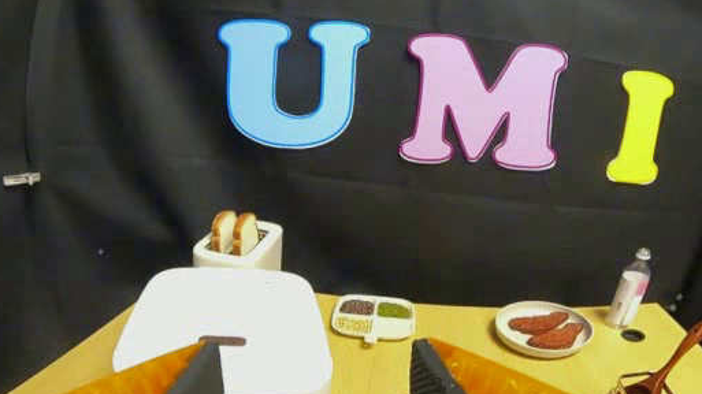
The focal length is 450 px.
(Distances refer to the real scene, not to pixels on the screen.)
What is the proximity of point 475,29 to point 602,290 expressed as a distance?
762 millimetres

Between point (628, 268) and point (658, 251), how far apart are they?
0.277 m

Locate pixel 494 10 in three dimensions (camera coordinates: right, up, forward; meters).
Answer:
(0.305, 0.422, 0.786)

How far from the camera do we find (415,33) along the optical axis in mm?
821

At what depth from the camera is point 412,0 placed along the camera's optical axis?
79.9cm

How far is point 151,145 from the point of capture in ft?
2.955

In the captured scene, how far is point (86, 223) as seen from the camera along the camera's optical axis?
0.940m

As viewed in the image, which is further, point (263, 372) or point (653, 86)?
point (653, 86)

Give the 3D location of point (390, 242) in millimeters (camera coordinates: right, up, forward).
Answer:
(88, -115, 953)

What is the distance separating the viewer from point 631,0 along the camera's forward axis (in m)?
0.739

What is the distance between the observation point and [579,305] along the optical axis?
3.094 feet

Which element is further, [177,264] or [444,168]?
[177,264]

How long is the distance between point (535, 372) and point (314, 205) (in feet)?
1.949

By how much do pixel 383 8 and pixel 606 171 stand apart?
0.635 metres

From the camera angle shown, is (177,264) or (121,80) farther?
(177,264)

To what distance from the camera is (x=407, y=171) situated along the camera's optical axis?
0.909m

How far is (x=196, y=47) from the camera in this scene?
86.1cm
